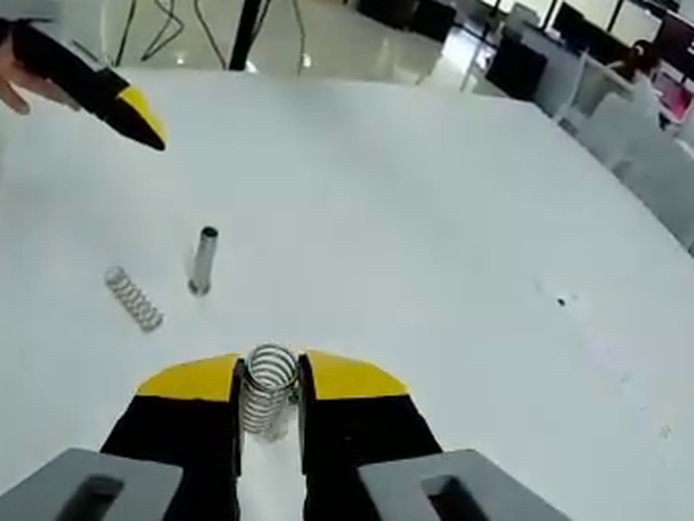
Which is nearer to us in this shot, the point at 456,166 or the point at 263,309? the point at 263,309
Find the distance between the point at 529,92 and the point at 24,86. approx. 180.1 in
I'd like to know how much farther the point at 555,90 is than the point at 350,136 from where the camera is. approx. 125.8 in
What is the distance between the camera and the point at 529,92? approx. 154.0 in
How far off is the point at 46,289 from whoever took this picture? approx. 9.3 in
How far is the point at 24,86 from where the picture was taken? approx. 8.7 in
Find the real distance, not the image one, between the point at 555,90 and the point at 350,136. approx. 163.4 in
